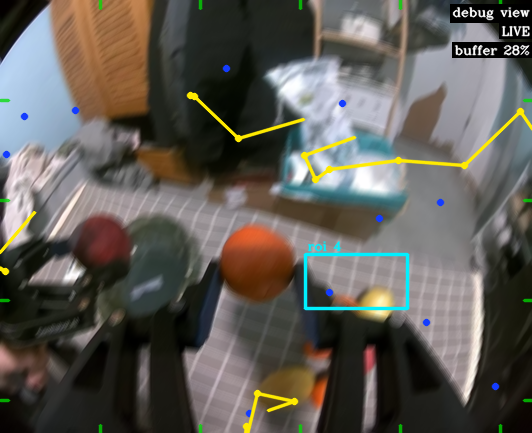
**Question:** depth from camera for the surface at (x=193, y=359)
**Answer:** Around 242 millimeters.

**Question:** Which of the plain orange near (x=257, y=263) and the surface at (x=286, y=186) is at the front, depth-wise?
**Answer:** The plain orange near (x=257, y=263).

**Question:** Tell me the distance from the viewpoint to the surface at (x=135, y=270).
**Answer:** Around 356 millimeters.

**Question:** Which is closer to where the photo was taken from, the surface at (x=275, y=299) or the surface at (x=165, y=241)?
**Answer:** The surface at (x=275, y=299).

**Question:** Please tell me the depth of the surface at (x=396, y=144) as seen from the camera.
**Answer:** Around 1208 millimeters.

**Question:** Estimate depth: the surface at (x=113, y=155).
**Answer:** Around 712 millimeters.

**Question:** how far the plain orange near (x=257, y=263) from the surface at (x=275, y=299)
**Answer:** Around 243 millimeters.

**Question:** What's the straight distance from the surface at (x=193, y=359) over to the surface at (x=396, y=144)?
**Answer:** Around 1663 millimeters.

